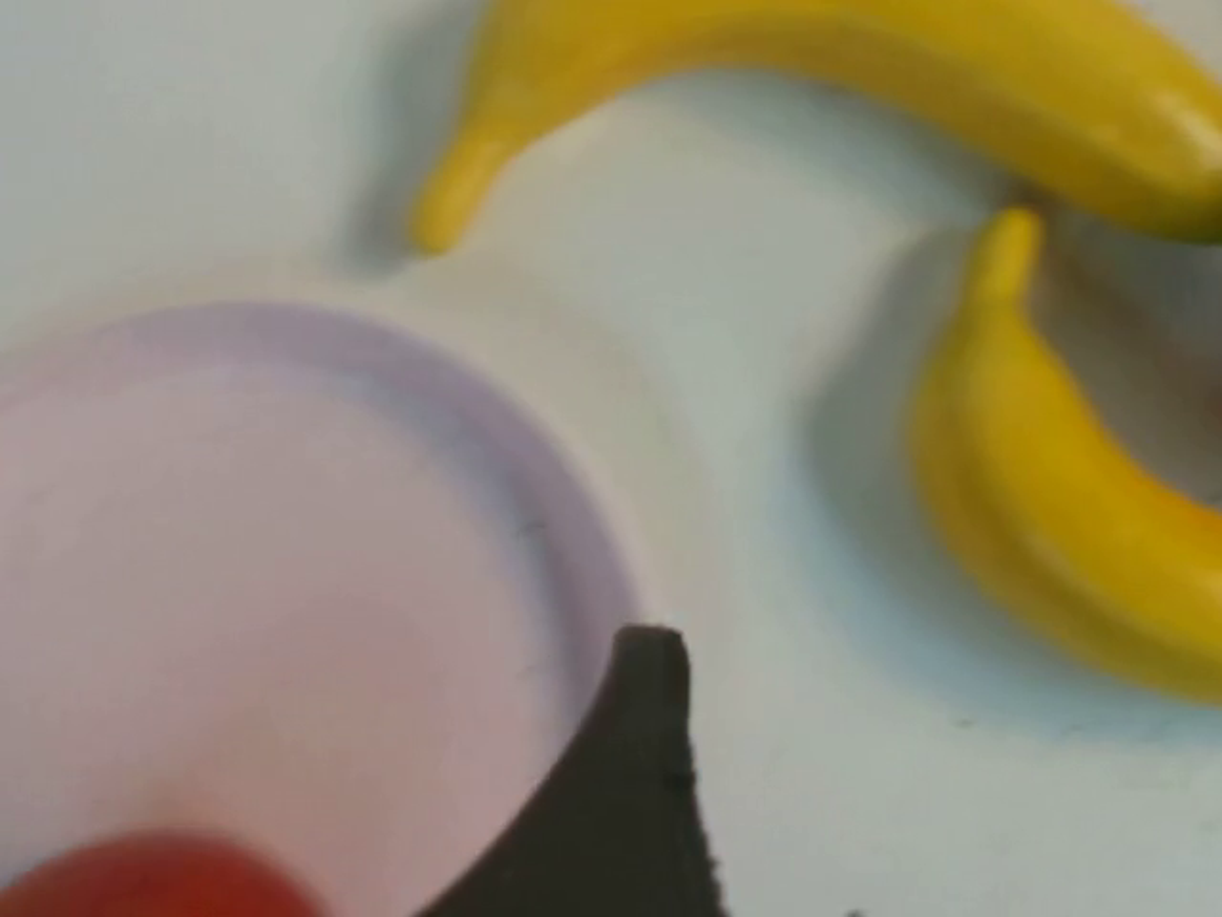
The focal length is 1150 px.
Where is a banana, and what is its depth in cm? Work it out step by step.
Location: (1104, 558)
Edges: (954, 318), (1185, 697)
Size in pixels = √((1185 - 954)² + (697 - 318)²) = 444 px
True size ≈ 8.9 cm
Distance from the camera = focal length · true size / size in pixels = 1150 · 8.9 / 444 = 23.1 cm
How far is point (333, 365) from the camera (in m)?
0.259
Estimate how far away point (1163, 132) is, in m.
0.237
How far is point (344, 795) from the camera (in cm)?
25.1
